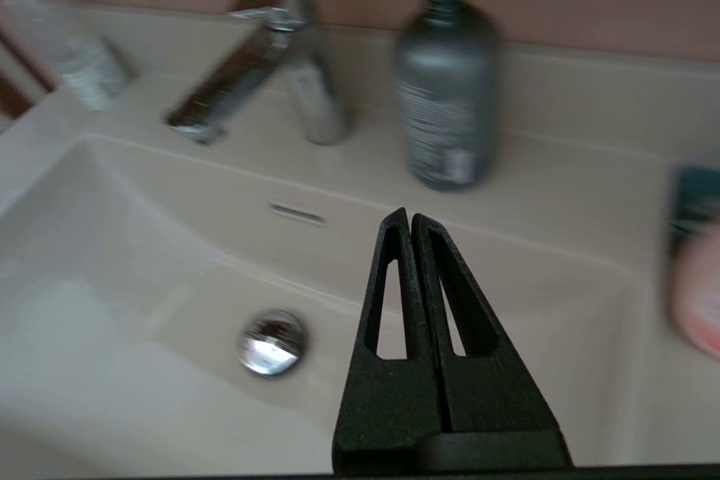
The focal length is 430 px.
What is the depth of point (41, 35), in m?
0.50
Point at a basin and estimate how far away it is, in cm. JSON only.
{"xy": [155, 244], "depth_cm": 51.6}
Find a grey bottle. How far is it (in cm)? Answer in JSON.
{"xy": [448, 45], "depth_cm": 26.1}
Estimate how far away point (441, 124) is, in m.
0.29
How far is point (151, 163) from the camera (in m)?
0.48
